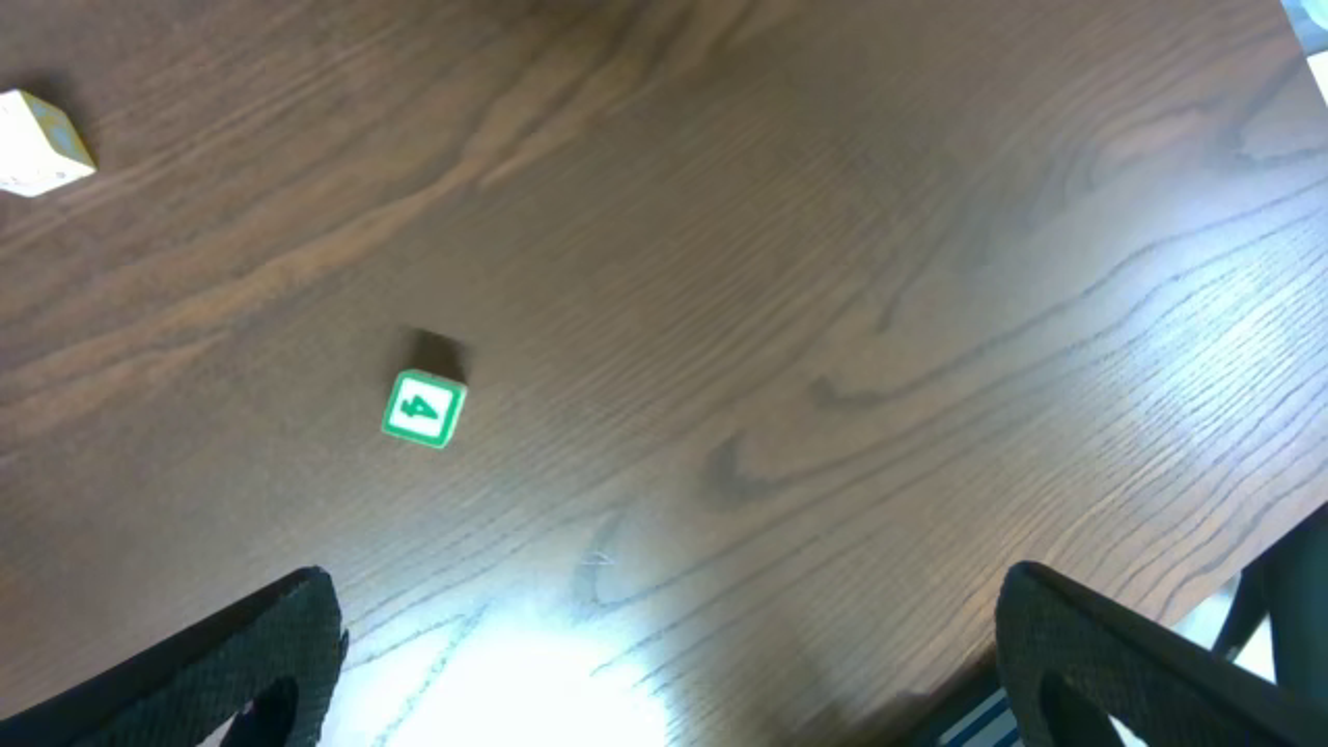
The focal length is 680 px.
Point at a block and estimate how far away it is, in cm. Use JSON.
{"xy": [44, 154], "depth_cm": 27.8}
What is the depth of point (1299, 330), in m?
0.441
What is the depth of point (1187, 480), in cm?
42.8
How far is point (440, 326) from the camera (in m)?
0.339
